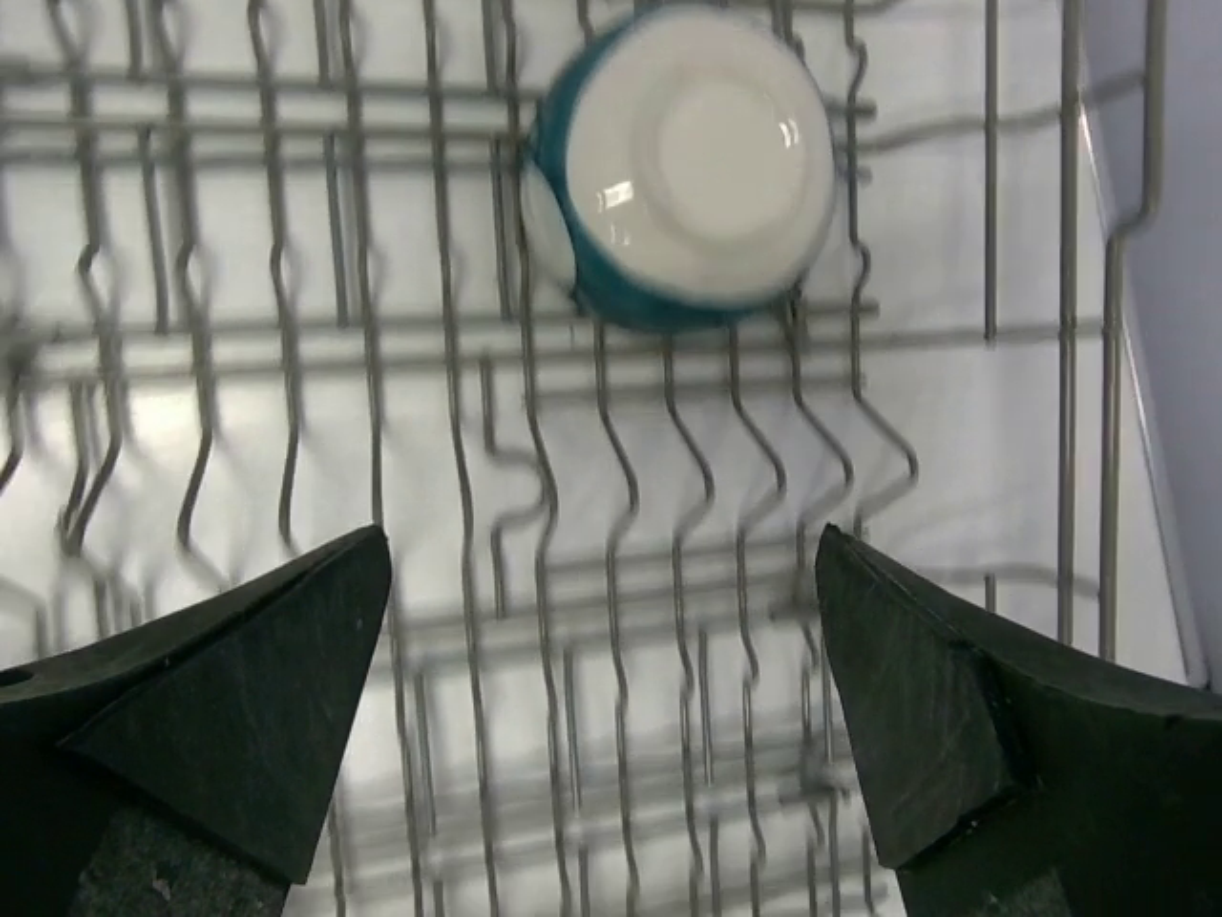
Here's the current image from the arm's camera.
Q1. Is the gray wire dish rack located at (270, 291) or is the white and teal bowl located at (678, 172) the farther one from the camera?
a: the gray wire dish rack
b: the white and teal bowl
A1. a: the gray wire dish rack

